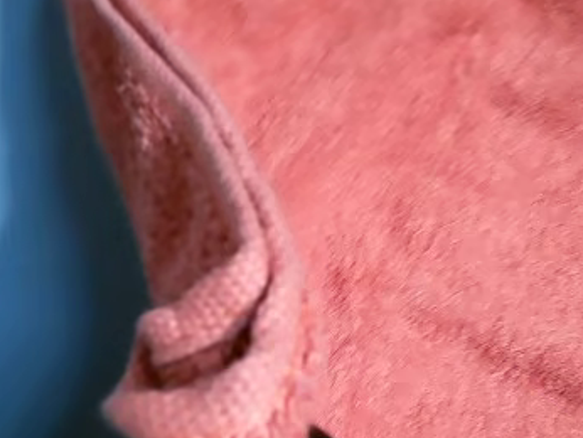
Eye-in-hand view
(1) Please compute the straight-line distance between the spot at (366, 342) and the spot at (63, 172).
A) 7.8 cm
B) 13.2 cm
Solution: B
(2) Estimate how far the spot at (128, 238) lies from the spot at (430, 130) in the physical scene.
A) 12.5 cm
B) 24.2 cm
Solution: A
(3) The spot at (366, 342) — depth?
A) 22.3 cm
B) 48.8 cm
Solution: A
